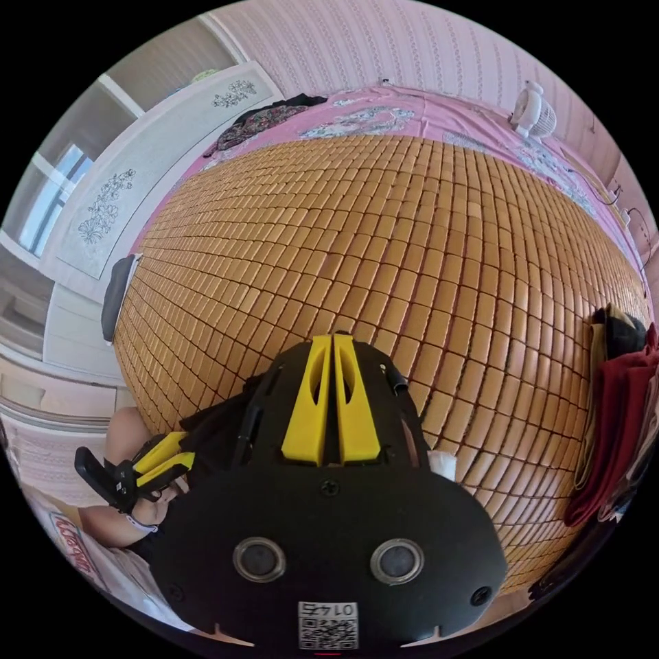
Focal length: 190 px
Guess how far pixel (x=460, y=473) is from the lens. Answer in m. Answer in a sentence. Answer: Looking through the camera, pixel (x=460, y=473) is about 0.142 m away.
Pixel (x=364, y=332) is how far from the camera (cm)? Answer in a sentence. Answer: In camera coordinates, pixel (x=364, y=332) has a depth of 21.3 cm.
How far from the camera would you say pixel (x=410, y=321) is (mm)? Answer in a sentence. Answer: The range from the camera to pixel (x=410, y=321) is 201 mm.
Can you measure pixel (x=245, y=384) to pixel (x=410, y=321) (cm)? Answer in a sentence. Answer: From pixel (x=245, y=384) to pixel (x=410, y=321) it is 21.9 cm.
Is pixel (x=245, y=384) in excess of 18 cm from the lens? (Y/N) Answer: Y
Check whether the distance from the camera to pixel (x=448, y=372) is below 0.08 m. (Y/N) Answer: N
